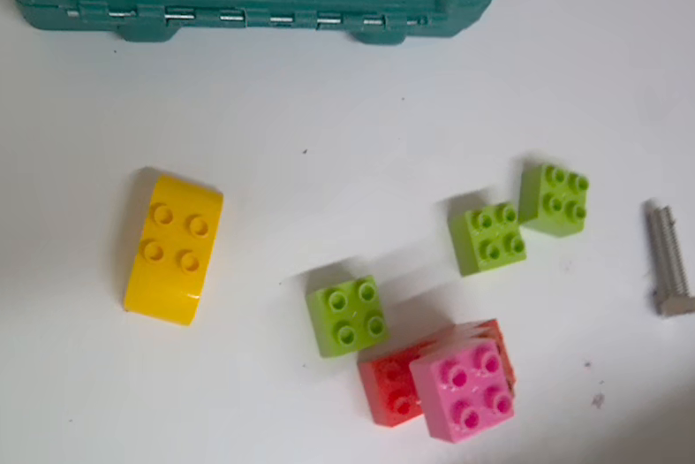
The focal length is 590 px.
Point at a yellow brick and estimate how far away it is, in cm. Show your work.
Location: (184, 213)
Edge pixels: (157, 317), (191, 184)
Apparent span = sqrt((191 - 157)^2 + (317 - 184)^2) = 137 px
Real span ≈ 5.8 cm
Distance = focal length * real span / apparent span = 590 * 5.8 / 137 = 25.0 cm
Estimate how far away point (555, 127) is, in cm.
36.3
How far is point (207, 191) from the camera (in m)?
0.278
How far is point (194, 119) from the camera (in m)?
0.292
